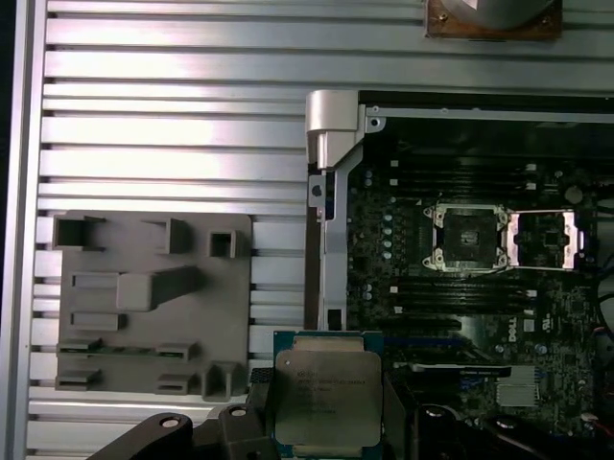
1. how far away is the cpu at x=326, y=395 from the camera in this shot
Looks like 15.0 centimetres.
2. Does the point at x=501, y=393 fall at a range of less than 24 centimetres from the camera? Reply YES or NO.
NO
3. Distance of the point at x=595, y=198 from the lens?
Close to 41.9 centimetres.
